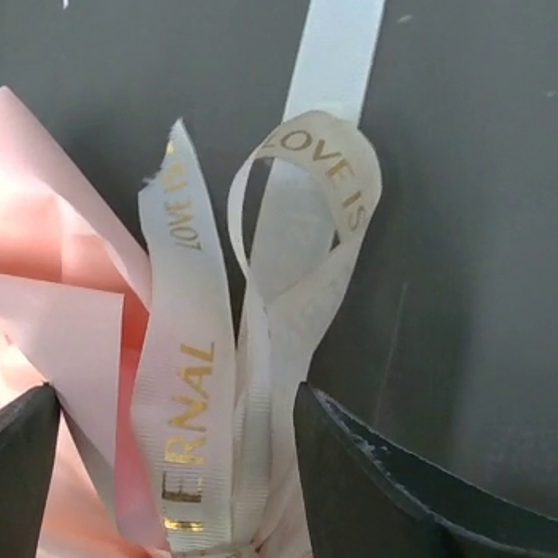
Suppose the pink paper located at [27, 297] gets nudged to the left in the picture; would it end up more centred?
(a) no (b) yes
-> a
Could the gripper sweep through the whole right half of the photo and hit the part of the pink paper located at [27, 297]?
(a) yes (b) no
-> b
